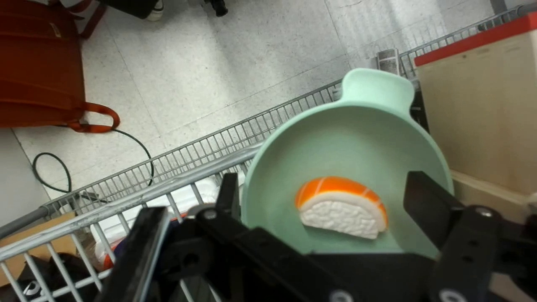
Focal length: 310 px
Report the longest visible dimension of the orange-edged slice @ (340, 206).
0.056 m
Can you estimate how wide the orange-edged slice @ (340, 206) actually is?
0.034 m
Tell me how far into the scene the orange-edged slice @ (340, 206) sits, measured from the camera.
0.191 m
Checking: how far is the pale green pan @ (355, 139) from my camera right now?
0.184 m
